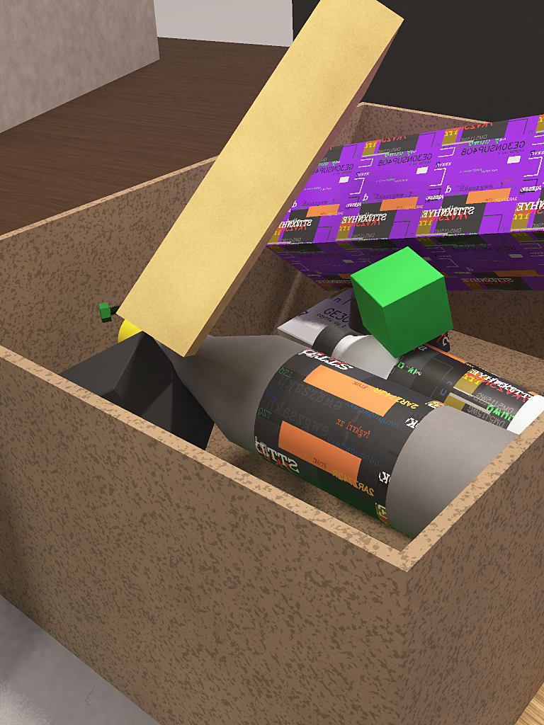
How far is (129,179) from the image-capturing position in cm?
329.0

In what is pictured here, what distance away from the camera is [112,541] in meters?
0.34

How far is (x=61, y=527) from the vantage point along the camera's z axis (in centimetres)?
36.6

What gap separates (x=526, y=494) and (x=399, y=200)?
259 millimetres

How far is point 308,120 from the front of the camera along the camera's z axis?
0.34 metres

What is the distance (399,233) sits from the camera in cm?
49.4

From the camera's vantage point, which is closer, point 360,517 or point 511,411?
point 511,411

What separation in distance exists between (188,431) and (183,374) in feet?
0.10

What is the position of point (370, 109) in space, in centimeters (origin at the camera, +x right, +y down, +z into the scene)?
(7.5, -19.2, 64.7)

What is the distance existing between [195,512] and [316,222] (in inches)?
11.72

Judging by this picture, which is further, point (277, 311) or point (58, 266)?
point (277, 311)

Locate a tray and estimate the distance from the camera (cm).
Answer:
(261, 173), 33.9 cm

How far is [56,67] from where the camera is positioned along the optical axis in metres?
4.28

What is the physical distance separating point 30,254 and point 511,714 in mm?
327

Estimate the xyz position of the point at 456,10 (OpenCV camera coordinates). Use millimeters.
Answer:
(191, -364, 881)

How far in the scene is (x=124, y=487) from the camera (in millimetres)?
314

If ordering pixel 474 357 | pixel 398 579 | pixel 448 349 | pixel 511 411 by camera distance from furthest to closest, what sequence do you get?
pixel 474 357 > pixel 448 349 > pixel 511 411 > pixel 398 579

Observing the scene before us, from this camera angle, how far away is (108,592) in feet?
1.19
